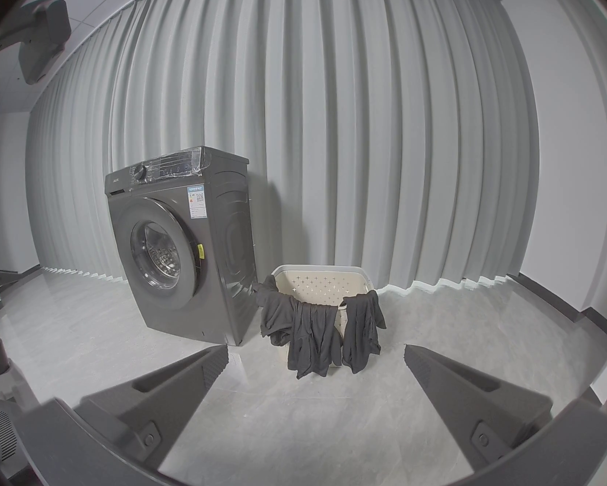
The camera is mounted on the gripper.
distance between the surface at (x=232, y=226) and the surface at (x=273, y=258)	0.52 m
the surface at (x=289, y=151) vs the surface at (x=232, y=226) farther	The surface at (x=289, y=151)
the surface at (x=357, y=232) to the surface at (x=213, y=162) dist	0.86 m
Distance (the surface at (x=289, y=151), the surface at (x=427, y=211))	0.96 m
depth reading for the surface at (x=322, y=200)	1.08 m
